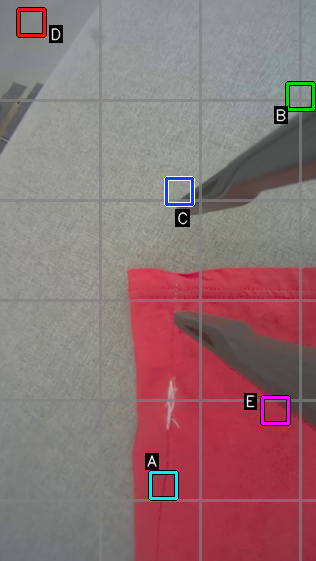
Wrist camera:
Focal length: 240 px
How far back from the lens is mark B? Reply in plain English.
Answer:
Mark B has a depth from the camera of 148 millimetres.
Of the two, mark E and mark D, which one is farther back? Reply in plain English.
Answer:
Ranking mark E and mark D by depth, the farther comes out as mark D.
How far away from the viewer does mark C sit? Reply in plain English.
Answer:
Mark C lies at roughly 152 millimetres from the camera.
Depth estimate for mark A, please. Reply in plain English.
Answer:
The estimated depth of mark A from the camera is 131 millimetres.
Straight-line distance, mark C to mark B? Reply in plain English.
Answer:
The actual distance between mark C and mark B is close to 99 millimetres.
